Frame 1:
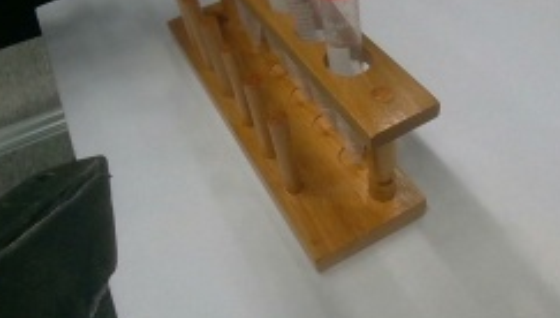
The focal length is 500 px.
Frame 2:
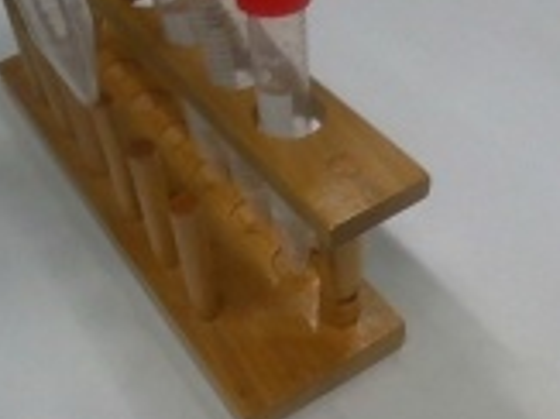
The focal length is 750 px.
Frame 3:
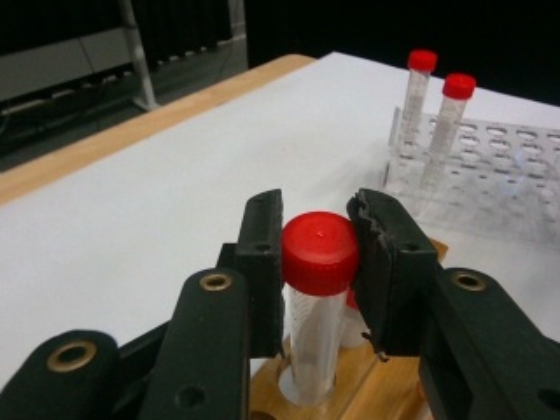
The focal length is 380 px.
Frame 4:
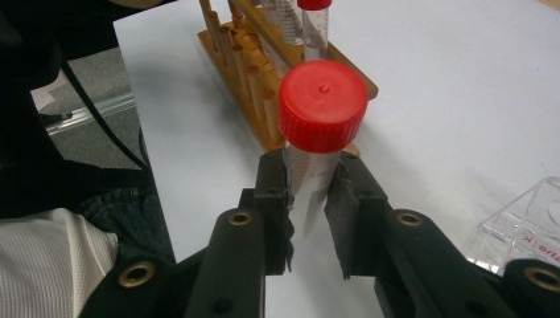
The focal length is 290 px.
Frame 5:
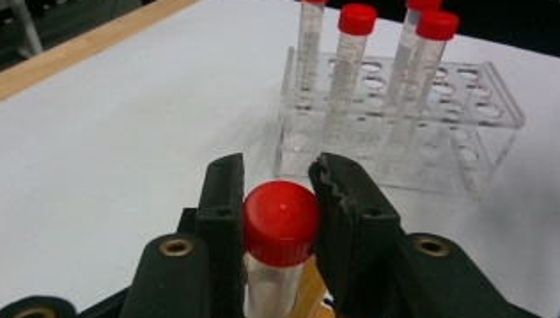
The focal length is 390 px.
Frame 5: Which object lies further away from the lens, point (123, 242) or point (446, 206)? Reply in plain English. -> Farther: point (446, 206)
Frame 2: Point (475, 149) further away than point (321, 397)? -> Yes.
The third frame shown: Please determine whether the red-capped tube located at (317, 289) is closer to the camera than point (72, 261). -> Yes.
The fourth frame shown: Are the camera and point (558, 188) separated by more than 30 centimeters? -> No.
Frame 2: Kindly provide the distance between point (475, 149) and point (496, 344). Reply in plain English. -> Somewhere around 10.6 centimeters.
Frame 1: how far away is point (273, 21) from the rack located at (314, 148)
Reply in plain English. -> That's roughly 7.6 centimeters.
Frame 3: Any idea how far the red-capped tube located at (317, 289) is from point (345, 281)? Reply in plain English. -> The distance is about 0.7 centimeters.
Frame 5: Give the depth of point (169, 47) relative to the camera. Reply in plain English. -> 47.1 centimeters or so.
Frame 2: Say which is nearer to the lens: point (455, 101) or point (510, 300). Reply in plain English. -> Point (510, 300) is nearer the lens.
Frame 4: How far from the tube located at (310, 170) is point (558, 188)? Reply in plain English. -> Approximately 16.3 centimeters.
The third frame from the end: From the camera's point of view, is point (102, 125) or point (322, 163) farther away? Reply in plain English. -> point (102, 125)
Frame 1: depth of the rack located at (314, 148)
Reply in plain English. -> I'd say 29.0 centimeters.
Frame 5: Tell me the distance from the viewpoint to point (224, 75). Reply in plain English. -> 42.3 centimeters.
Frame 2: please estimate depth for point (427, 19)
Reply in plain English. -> About 42.0 centimeters from the camera.
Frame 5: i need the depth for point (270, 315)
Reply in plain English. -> 12.1 centimeters.
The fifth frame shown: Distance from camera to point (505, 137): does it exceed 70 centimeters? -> No.
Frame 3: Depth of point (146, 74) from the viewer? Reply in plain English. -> 179.4 centimeters, roughly.
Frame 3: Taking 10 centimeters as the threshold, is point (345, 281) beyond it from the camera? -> No.
